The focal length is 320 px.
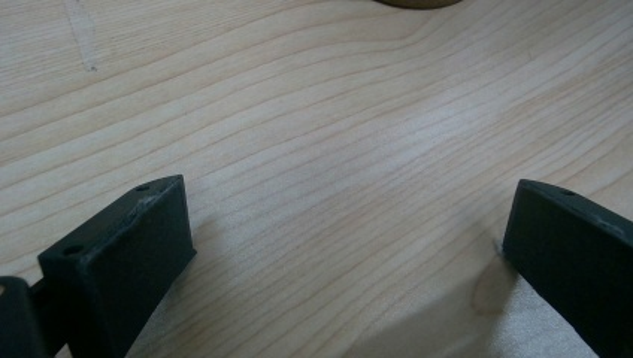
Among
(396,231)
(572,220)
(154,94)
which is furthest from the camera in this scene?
(154,94)

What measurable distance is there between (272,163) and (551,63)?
0.12 metres

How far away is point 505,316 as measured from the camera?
90 millimetres

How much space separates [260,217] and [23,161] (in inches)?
3.29

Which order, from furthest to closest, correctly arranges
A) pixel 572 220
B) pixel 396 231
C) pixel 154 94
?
pixel 154 94 > pixel 396 231 > pixel 572 220

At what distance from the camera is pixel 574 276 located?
6.4cm

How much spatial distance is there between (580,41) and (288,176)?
13.4cm

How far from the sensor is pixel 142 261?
0.216ft

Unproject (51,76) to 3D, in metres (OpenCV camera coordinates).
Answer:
(-0.101, -0.039, 0.123)

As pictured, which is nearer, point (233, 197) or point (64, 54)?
point (233, 197)

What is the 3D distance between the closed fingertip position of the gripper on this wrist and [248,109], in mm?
47

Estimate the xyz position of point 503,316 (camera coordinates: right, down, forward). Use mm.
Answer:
(53, 39, 90)

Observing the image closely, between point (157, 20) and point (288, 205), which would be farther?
point (157, 20)

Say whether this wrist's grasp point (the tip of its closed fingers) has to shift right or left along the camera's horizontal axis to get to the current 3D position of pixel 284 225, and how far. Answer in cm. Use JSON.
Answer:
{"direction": "left", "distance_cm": 2.0}

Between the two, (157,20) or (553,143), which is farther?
(157,20)

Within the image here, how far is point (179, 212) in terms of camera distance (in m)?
0.08

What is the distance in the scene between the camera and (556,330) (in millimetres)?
88

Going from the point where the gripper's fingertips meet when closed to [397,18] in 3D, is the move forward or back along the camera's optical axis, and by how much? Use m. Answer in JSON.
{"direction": "forward", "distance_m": 0.026}

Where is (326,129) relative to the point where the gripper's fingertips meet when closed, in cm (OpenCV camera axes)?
(-0.7, -2.4, 0.2)

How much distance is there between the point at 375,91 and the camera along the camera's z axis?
121mm

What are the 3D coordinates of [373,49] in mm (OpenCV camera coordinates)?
(24, -52, 130)

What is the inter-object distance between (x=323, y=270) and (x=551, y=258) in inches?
2.19

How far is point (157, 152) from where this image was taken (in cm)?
11.0

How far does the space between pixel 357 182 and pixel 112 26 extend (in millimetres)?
122

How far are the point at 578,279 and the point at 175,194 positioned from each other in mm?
88

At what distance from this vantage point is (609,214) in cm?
6.2

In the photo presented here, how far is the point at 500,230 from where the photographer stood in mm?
100
